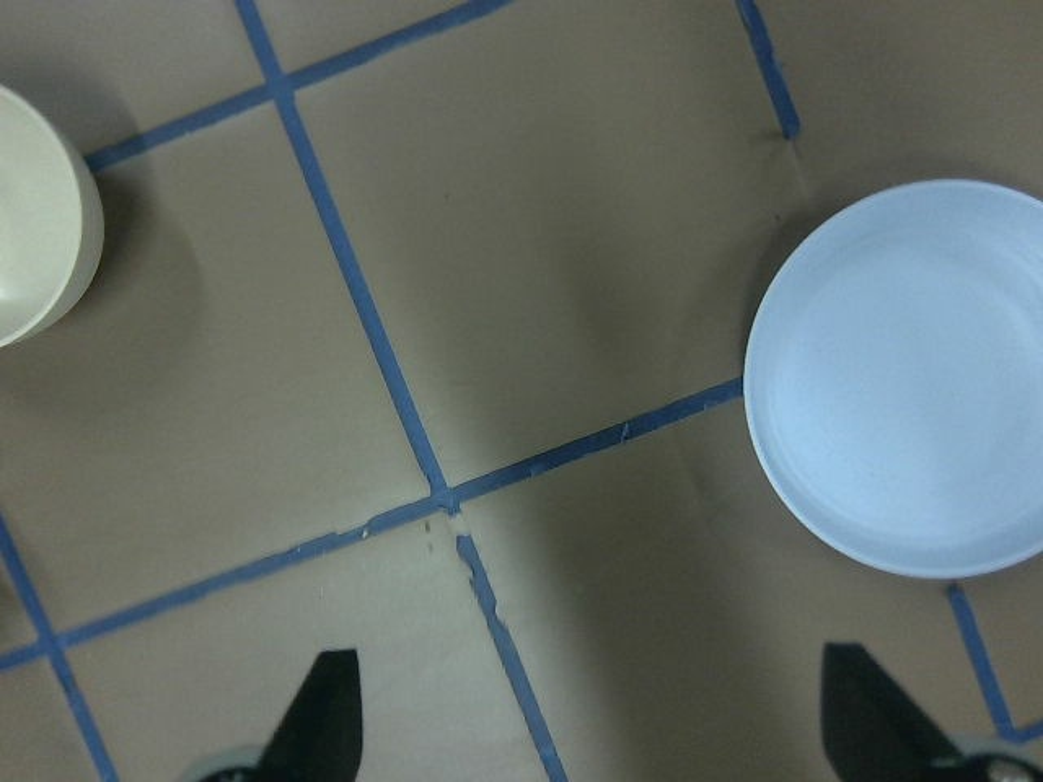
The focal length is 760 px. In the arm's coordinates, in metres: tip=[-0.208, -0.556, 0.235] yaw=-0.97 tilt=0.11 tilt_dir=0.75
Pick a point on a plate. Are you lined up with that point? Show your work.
Plate: at (892, 382)
Where the gripper would land: (560, 495)
Gap right in the picture ≈ 0.176 m
Gap up in the picture ≈ 0.059 m
Picture right, in the arm's axes = (cos(yaw), sin(yaw)) = (cos(-0.97), sin(-0.97)) = (0.565, -0.825)
Picture up, in the arm's axes = (-sin(yaw), cos(yaw)) = (0.825, 0.565)
Move = gap right * picture right + gap up * picture up = 0.176 * (0.565, -0.825) + 0.059 * (0.825, 0.565) = (0.148, -0.112) m
New position = tip + move = (-0.208, -0.556) + (0.148, -0.112) = (-0.060, -0.668) m
Distance to move = sqrt(0.148^2 + (-0.112)^2) = 0.186 m
Lined up (within 0.02 m)? 0.186 >= 0.02, so no
